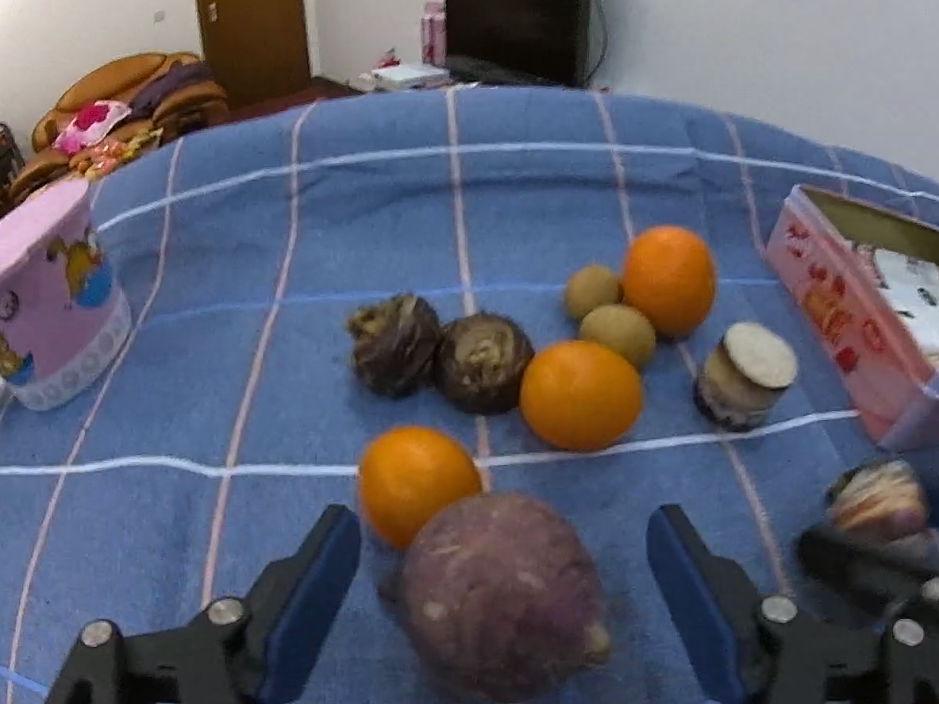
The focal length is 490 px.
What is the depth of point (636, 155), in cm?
24.7
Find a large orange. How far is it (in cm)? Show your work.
Location: (580, 394)
Endpoints: (529, 366), (630, 427)
Apparent span = √((630 − 529)² + (427 − 366)²) = 118 px
Actual span ≈ 3.8 cm
Depth = focal length × actual span ÷ apparent span = 490 × 3.8 ÷ 118 = 15.8 cm
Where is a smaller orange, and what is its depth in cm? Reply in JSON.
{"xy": [668, 265], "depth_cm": 17.7}
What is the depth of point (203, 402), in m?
0.17
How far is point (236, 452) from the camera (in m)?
0.15
